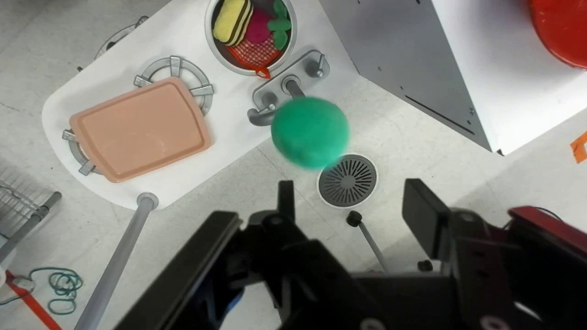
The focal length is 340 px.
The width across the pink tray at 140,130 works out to 5.9in.
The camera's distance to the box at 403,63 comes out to 15.4in.
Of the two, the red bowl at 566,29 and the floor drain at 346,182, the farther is the floor drain.
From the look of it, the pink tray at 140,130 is 24.6in from the camera.
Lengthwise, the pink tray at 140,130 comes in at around 9.0in.
